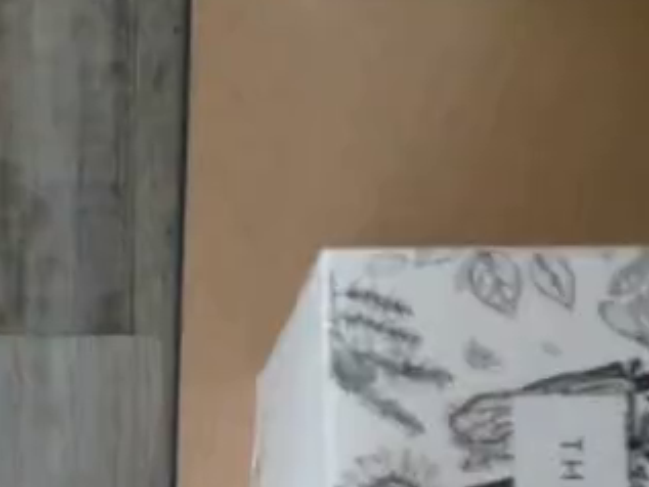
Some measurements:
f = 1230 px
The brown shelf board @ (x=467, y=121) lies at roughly 369mm from the camera.
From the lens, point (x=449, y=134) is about 368mm away.
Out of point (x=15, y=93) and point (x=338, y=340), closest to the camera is point (x=338, y=340).
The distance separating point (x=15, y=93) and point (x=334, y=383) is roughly 297mm.
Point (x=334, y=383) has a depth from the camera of 168mm.
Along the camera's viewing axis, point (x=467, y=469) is 163mm out.
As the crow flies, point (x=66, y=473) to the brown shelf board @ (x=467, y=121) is 175mm.
